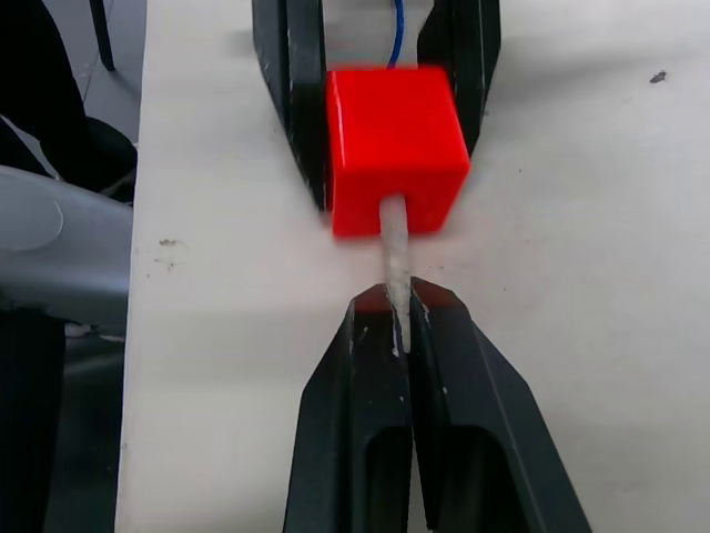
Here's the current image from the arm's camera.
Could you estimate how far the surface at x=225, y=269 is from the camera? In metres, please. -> 0.107 metres from the camera.
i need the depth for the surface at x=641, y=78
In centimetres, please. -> It's 13.7 centimetres away.
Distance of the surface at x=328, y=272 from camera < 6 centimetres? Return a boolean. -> false
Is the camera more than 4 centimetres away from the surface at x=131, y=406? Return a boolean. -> true
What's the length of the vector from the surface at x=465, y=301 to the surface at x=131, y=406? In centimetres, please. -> ~7.7 centimetres
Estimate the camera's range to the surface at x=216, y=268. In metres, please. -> Roughly 0.107 metres.
